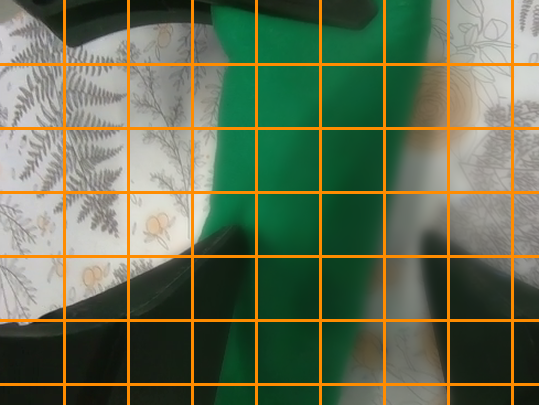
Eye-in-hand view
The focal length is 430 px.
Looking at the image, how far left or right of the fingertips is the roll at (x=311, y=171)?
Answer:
7 millimeters left
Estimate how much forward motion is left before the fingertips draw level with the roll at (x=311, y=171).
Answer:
18 millimeters
